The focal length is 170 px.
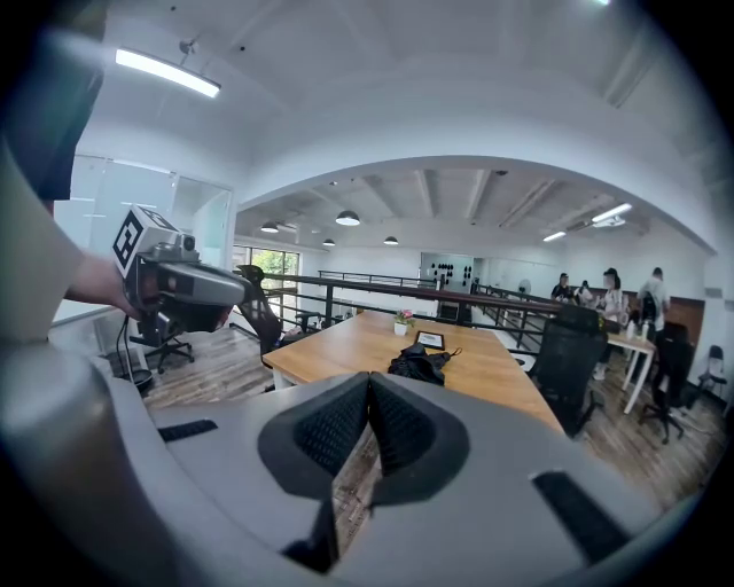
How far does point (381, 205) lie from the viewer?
530.7cm

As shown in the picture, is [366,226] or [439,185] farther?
[366,226]

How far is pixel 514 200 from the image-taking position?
3498 millimetres

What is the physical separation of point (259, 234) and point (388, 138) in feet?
17.23

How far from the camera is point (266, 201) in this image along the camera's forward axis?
2329mm

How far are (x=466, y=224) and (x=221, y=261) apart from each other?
6902mm

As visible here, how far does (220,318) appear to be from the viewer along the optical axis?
0.17 meters

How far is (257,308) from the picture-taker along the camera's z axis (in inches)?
48.00

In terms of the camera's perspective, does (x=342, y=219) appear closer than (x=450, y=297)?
No

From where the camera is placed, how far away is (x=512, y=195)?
11.022 feet

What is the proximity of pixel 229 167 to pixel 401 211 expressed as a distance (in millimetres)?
4991

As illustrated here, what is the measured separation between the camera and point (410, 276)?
21.176 feet

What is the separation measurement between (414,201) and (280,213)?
447.1 cm

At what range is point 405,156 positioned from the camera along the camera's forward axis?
1.31 metres

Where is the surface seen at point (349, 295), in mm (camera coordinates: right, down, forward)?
(-804, 202, 6686)

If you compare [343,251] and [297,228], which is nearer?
[297,228]

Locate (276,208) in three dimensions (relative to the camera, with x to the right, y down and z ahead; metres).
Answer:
(-3.120, -2.758, 5.092)

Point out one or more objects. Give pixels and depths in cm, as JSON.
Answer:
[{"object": "umbrella", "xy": [419, 364], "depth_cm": 51.8}]
